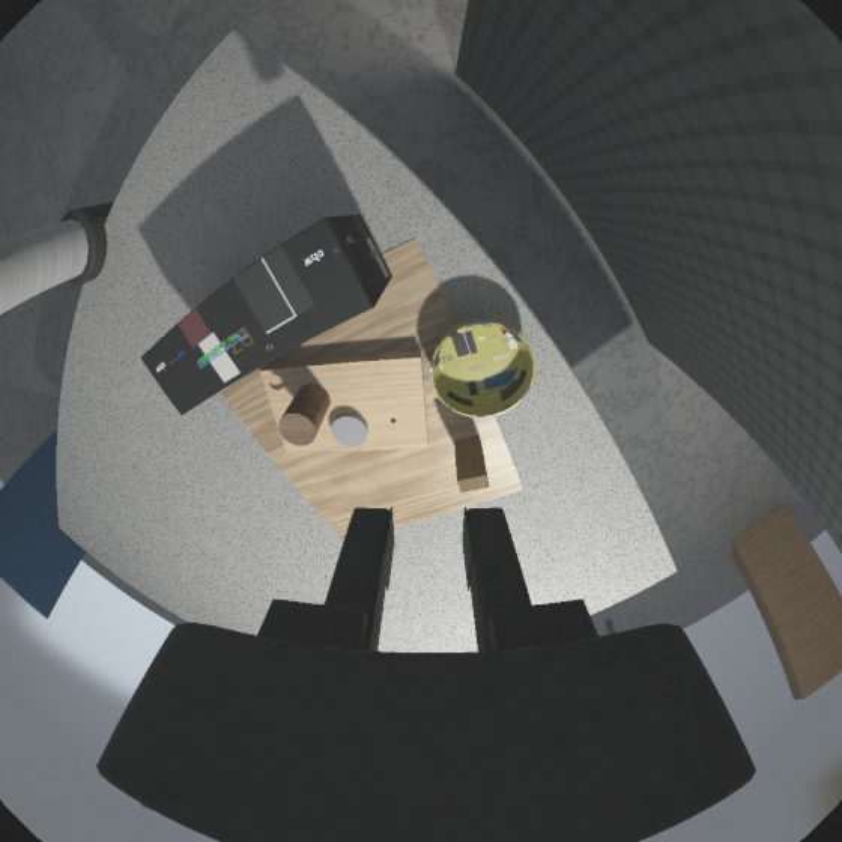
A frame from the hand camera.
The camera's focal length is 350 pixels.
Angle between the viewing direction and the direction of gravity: 34 degrees
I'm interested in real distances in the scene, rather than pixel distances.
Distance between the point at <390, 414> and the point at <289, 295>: 16.6 cm
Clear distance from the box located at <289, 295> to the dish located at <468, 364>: 6.2 cm
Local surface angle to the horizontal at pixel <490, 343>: 0 degrees
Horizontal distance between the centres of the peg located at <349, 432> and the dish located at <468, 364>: 13.8 cm
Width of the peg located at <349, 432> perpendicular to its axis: 3.6 cm
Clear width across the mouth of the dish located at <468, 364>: 8.5 cm
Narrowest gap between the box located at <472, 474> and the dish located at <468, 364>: 4.1 cm
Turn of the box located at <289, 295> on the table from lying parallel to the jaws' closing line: 24 degrees
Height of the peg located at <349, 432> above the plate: 0.8 cm
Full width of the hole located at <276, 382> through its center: 1.6 cm
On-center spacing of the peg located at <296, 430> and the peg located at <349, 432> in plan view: 4.6 cm
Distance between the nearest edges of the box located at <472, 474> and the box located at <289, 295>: 17.5 cm
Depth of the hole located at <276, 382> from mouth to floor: 0.4 cm
